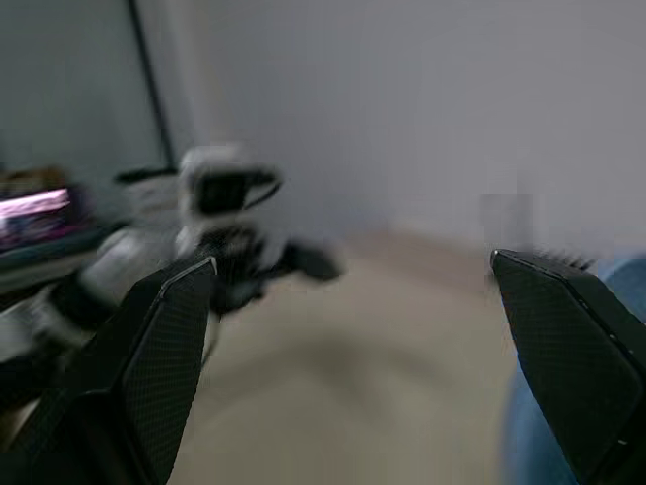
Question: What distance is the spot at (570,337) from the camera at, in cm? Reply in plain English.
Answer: From the viewpoint of this photo, the spot at (570,337) is 7.1 centimetres away.

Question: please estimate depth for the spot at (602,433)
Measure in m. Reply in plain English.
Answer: Measured from the camera, the spot at (602,433) is 0.064 metres away.

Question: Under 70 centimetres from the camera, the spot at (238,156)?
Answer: yes

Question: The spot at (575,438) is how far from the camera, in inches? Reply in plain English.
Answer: From the viewpoint of this photo, the spot at (575,438) is 2.8 inches away.

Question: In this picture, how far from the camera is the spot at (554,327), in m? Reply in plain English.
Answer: In this image, the depth of the spot at (554,327) is roughly 0.076 metres.

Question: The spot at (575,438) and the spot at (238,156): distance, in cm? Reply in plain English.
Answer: The distance separating the spot at (575,438) and the spot at (238,156) is roughly 28.4 centimetres.

